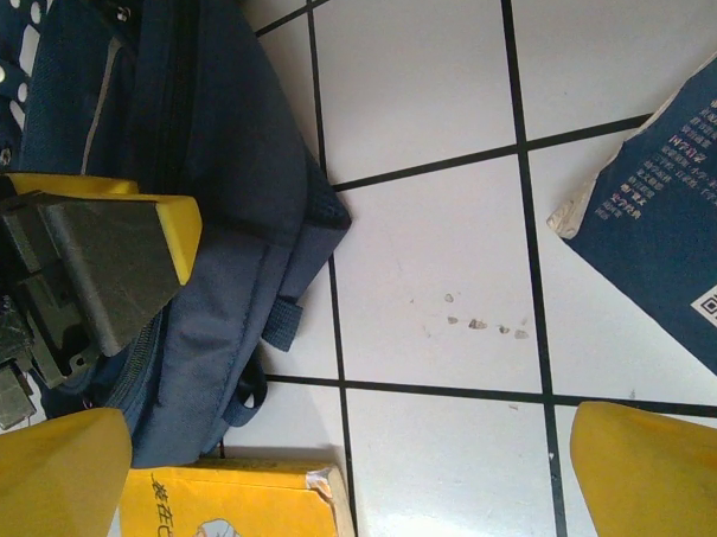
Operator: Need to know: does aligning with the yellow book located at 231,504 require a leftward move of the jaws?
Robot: yes
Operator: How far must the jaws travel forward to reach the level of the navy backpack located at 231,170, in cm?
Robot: Close to 14.8 centimetres.
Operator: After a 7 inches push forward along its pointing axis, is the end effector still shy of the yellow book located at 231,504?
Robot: no
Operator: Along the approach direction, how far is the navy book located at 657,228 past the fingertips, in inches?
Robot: Roughly 2.7 inches ahead of the tips.
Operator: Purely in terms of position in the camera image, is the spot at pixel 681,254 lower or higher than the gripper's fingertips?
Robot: The spot at pixel 681,254 is higher in the camera image.
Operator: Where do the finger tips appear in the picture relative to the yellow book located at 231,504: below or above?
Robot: The finger tips appear above the yellow book located at 231,504 in the picture.
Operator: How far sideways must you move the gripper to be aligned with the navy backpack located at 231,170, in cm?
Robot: 5.3 centimetres to the left, roughly.
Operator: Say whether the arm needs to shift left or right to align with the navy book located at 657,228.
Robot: right
